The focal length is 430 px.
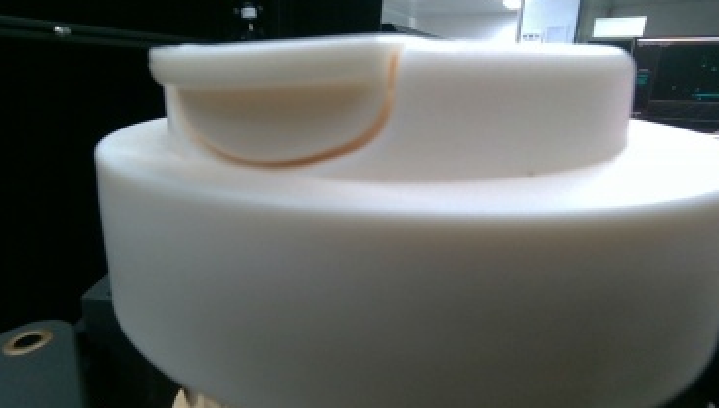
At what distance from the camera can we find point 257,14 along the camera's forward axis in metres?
1.312

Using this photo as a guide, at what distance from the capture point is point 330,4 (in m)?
1.316

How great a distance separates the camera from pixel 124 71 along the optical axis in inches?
41.07

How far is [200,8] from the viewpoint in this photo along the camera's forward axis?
120.6 cm

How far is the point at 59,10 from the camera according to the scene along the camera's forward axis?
877mm

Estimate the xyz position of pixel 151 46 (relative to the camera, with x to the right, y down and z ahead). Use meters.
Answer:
(-0.531, -0.403, 1.071)

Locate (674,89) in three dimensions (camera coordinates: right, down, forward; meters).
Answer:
(1.152, -0.419, 1.582)

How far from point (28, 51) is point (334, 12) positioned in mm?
810

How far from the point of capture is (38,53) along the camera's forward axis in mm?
869

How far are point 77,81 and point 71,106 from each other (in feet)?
0.197

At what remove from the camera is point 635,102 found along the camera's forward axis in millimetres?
1651

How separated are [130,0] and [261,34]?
40.8 cm

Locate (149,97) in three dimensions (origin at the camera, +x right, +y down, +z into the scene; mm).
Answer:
(-561, -286, 1122)

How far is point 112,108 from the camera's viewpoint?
103.8 cm

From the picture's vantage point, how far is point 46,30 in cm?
85.2
